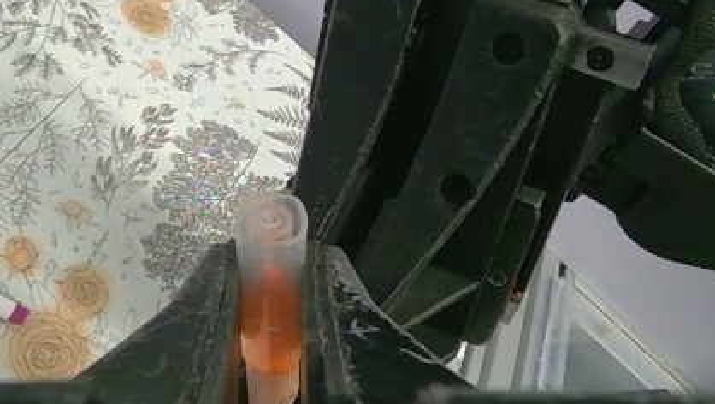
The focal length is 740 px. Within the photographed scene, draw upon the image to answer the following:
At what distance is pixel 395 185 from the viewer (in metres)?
0.179

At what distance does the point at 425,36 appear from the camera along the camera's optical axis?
0.173 meters

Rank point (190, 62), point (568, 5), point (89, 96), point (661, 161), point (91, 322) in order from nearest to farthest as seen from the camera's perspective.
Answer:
point (568, 5) → point (661, 161) → point (91, 322) → point (89, 96) → point (190, 62)

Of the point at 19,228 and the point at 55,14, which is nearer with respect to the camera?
the point at 19,228

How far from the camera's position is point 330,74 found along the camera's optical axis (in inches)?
6.86

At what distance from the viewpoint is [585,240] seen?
71.1 cm

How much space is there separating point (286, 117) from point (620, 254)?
0.344m

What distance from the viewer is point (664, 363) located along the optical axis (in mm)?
745

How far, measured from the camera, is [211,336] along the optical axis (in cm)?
9.2

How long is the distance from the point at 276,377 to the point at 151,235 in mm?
318

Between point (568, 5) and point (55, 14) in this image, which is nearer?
point (568, 5)

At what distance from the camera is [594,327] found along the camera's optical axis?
0.698 metres

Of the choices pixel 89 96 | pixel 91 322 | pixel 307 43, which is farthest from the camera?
pixel 307 43

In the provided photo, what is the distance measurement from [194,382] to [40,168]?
14.77 inches

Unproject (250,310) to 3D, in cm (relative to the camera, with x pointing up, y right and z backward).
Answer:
(-1.9, -1.9, -12.6)

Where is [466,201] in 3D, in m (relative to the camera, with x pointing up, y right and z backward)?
(0.000, 0.024, -0.167)

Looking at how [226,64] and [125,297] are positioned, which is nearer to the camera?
[125,297]

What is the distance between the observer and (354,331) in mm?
96

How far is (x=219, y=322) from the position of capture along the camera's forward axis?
9.7 centimetres

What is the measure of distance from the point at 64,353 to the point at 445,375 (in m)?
0.327

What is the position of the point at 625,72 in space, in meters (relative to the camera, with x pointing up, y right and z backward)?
(0.029, 0.060, -0.170)

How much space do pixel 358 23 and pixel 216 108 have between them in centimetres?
37.8

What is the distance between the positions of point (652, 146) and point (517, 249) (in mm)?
68
